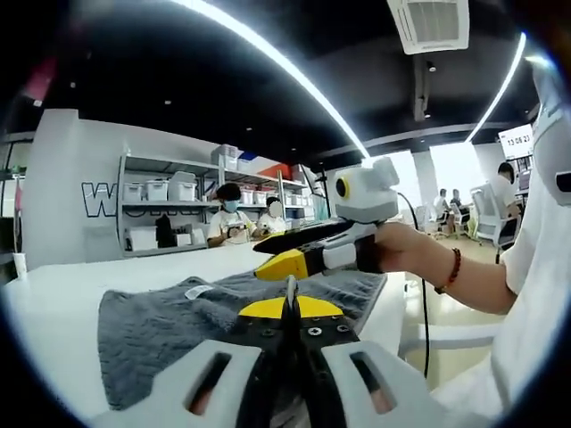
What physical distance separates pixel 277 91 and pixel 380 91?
1878 millimetres

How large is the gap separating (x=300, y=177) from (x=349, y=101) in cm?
258.8

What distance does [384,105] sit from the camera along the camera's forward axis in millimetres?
3047

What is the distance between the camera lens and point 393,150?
4.987 m

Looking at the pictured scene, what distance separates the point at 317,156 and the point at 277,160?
121.4 centimetres

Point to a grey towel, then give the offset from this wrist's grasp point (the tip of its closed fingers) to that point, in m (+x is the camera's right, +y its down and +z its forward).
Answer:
(169,321), offset (-0.150, 0.089, 0.054)

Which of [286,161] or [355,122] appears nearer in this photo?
[355,122]

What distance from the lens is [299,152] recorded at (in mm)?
4929

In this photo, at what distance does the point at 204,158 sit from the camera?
3.153 metres

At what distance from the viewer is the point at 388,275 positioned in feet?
1.089

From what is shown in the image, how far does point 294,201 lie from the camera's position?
4.412 m

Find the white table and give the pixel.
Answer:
[62, 303]

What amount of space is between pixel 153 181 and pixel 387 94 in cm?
402.3

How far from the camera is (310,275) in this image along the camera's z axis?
0.171 meters

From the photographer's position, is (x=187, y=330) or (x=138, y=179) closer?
(x=187, y=330)

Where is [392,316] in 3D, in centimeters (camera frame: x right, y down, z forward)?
(12.7, 12.6, 18.1)

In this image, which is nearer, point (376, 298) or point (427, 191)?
point (376, 298)

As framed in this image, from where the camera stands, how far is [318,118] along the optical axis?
345.4cm

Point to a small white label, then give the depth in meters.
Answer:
(198,291), 0.287 meters

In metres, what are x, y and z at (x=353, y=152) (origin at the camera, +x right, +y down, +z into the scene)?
(2.008, -1.865, 5.358)
